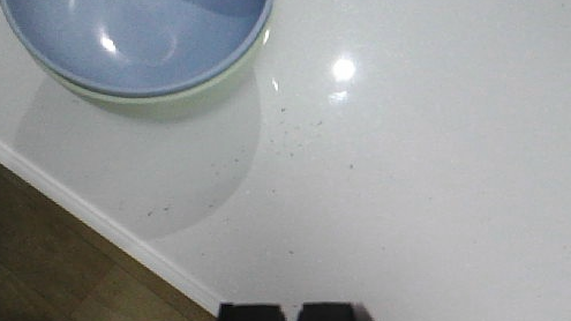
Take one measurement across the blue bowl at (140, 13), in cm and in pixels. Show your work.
Physical span ≈ 12.4 cm
Edges: (5, 13), (269, 13)
Apparent span = 269 - 5 = 264 px
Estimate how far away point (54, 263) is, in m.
1.15
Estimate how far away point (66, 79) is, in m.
0.27
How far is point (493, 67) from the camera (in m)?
0.35
